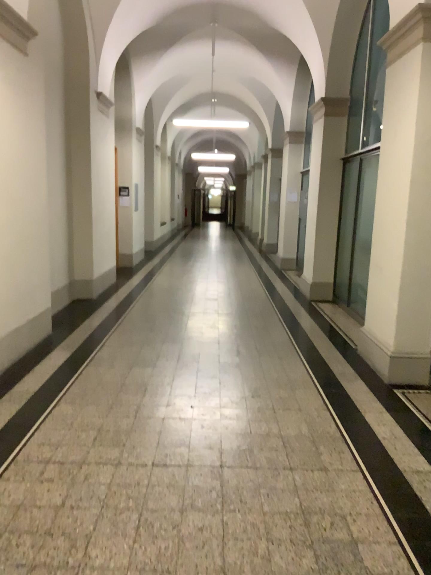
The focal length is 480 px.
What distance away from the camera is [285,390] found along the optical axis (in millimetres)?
3947

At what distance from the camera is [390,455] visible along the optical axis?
2986 mm

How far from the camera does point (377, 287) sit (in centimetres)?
445

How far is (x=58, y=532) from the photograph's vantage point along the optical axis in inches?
86.8

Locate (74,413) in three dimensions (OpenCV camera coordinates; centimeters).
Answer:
(-99, 93, 340)

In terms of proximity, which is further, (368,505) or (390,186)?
(390,186)

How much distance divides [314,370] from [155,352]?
61.5 inches

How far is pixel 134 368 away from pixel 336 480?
220 cm

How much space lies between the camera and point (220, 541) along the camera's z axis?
2188mm

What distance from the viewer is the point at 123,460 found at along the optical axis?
2.83 m

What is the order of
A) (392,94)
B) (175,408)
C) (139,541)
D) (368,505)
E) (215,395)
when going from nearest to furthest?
(139,541) < (368,505) < (175,408) < (215,395) < (392,94)

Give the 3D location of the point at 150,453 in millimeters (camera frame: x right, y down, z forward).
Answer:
(-389, 1043, 2916)

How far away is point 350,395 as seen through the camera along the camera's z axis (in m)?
3.90

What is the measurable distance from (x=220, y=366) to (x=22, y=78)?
315cm

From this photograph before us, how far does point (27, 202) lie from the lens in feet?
14.7

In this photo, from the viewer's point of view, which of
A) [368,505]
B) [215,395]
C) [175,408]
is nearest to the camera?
[368,505]

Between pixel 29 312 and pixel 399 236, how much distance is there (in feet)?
11.3

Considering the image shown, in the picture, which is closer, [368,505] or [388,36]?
[368,505]

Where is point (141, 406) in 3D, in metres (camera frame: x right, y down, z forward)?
(-0.54, 0.92, 3.55)

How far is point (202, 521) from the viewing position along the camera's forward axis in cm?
232

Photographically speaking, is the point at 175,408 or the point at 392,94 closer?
the point at 175,408

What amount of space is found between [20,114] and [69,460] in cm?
304

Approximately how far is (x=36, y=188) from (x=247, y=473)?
132 inches
